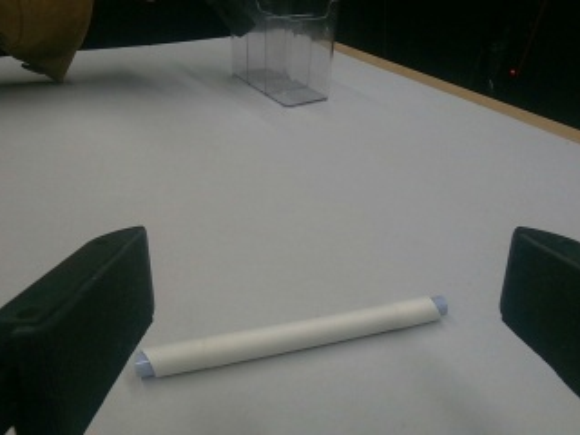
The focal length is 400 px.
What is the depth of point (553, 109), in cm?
167.3
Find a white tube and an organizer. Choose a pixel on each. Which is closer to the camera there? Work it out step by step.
White tube: at (290, 338), depth ~ 17.8 cm
Organizer: at (285, 49), depth ~ 39.5 cm
Compare the depths: 17.8 < 39.5
Answer: white tube
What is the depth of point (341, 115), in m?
0.416
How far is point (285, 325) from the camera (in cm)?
18.2
